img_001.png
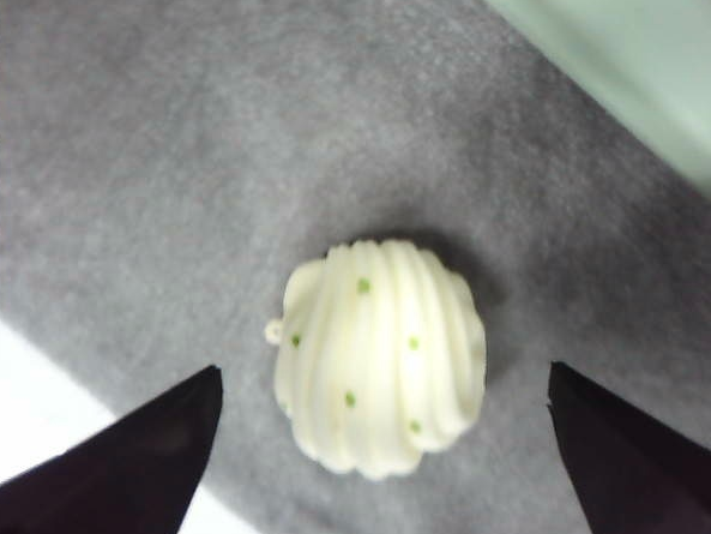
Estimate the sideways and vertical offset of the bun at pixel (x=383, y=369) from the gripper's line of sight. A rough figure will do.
Correction is 1 mm to the left and 5 mm up.
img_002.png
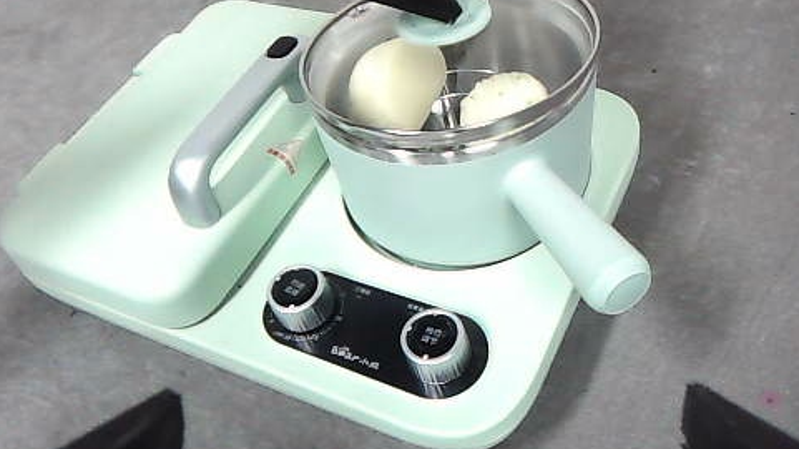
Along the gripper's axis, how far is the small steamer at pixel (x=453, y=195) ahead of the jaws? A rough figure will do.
Close to 246 mm.
